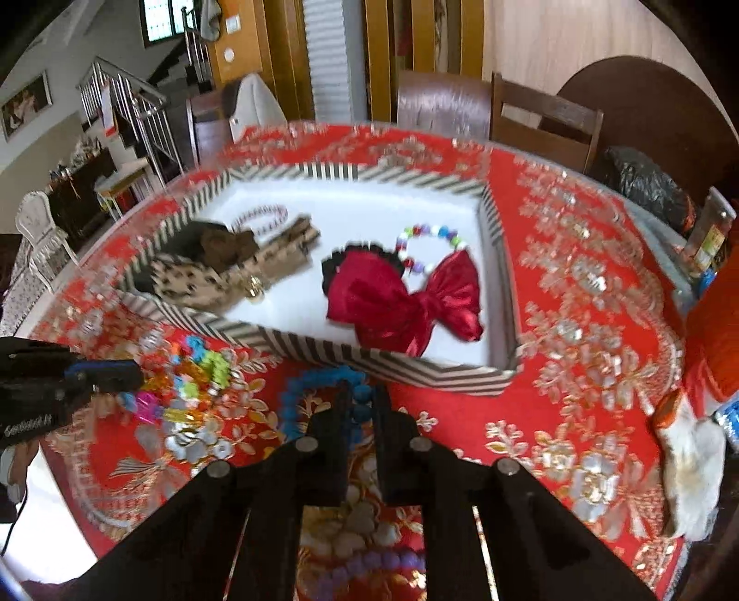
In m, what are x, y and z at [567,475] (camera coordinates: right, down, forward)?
(0.132, 0.099, 0.119)

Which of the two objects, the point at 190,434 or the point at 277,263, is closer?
the point at 190,434

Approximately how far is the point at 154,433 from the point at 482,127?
3.480 feet

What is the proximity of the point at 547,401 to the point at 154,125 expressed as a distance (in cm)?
265.7

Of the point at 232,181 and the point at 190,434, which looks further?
the point at 232,181

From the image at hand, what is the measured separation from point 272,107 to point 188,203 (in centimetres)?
83.5

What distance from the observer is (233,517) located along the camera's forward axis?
0.06 meters

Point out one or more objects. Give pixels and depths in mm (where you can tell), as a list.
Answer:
- blue bead bracelet [300, 402]
- red bow [407, 301]: 176 mm

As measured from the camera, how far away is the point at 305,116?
1026 millimetres

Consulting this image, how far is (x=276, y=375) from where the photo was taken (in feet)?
0.58

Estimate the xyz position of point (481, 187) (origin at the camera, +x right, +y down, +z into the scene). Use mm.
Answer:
(135, -139, 261)

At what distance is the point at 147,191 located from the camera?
2014mm

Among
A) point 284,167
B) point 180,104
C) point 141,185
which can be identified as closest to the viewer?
point 284,167

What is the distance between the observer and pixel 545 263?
233mm

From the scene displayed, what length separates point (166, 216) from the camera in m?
0.34

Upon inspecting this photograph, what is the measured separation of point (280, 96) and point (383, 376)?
1.26 meters

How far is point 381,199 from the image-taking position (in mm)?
298

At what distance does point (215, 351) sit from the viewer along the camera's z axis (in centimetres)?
18.0
